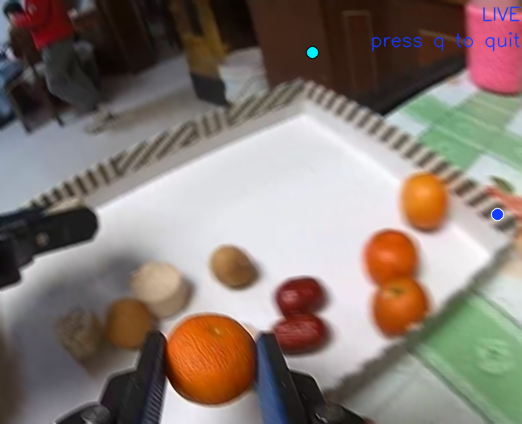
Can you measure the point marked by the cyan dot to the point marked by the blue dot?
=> 139 cm.
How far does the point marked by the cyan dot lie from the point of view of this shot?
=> 141 cm.
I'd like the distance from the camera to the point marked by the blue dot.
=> 19 cm.
